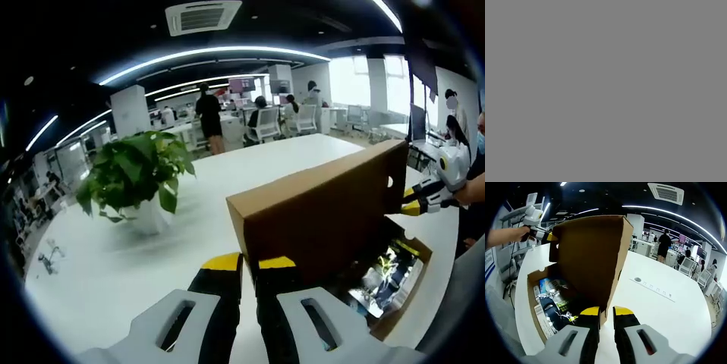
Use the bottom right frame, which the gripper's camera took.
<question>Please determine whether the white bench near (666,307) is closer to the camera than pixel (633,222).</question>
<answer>Yes</answer>
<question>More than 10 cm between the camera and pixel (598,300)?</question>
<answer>Yes</answer>
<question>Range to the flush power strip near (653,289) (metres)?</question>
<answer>~0.350 m</answer>
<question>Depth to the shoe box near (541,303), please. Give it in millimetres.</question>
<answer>~150 mm</answer>
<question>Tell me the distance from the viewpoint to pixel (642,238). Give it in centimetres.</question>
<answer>~481.8 cm</answer>
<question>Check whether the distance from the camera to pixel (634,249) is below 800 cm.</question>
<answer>Yes</answer>
